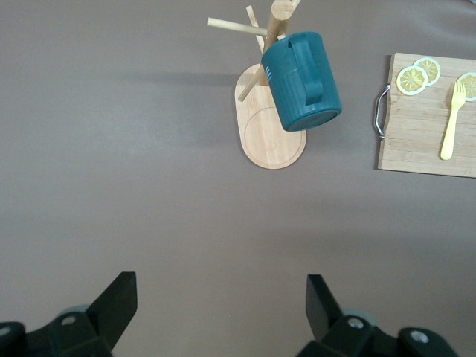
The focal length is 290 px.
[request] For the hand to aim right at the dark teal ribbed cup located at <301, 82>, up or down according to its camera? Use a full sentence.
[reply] To face the dark teal ribbed cup located at <301, 82> head-on, the arm should shift in its camera frame up.
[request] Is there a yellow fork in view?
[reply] Yes, there is a yellow fork in view.
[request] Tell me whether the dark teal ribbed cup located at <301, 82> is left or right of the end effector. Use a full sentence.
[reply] The dark teal ribbed cup located at <301, 82> lies to the gripper's right.
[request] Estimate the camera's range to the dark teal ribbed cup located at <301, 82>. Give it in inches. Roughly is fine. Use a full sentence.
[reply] Measured from the camera, the dark teal ribbed cup located at <301, 82> is 13 in away.
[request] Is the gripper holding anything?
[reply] No, the gripper isn't holding anything.
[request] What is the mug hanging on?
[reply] The mug is hanging on a wooden stand with pegs.
